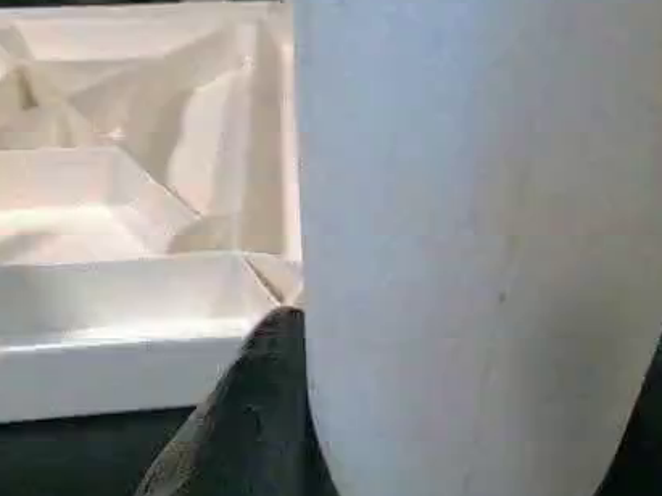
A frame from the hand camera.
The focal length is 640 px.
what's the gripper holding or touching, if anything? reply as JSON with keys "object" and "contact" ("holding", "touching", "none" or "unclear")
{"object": "large smooth pale tapered object", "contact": "unclear"}
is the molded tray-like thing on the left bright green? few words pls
No, it's white/cream.
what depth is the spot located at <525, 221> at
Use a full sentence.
The distance from the camera to the spot located at <525, 221> is 4.8 cm.
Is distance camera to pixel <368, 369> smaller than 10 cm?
yep
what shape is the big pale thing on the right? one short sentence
It is long and smooth, with curved sides that narrow toward the bottom of the frame.
